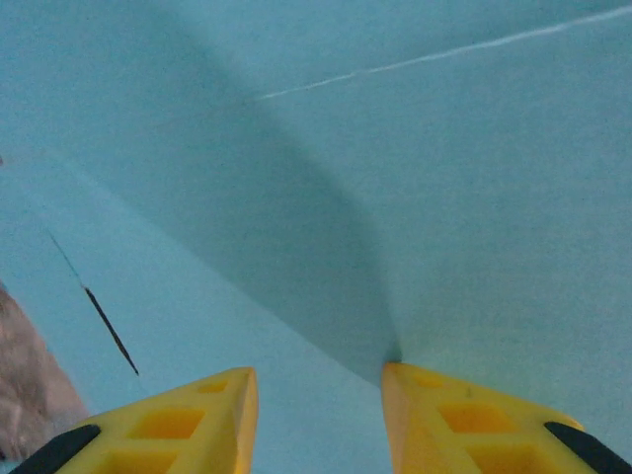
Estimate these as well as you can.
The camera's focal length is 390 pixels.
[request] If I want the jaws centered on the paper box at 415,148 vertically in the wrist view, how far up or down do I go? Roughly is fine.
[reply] I'd say 6 cm up.
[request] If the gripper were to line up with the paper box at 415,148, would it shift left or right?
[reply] Should be right.
